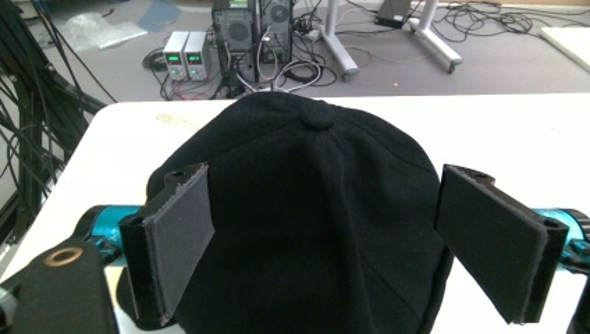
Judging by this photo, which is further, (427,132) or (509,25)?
(509,25)

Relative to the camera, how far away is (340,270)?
0.13 metres

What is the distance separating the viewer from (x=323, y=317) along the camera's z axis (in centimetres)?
12.8

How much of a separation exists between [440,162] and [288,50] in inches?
54.53

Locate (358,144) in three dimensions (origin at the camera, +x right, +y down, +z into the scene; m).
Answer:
(0.030, -0.011, 0.146)

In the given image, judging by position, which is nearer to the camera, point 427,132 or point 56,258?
point 56,258

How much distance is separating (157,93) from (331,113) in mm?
1466

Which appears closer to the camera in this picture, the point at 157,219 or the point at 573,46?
the point at 157,219

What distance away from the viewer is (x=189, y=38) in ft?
4.76

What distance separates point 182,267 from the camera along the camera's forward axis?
8.1 cm

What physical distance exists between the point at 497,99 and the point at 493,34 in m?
2.01

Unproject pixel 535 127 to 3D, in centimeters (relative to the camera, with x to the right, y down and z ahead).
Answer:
(25.3, -4.2, 31.6)

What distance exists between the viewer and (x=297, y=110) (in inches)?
5.67

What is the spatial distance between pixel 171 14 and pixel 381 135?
7.367ft

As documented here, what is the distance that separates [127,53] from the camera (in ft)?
5.39

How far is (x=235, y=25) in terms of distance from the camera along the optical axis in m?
1.25

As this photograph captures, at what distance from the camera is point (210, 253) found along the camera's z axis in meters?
0.16

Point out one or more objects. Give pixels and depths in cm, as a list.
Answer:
- cap (313,209): 13.5 cm
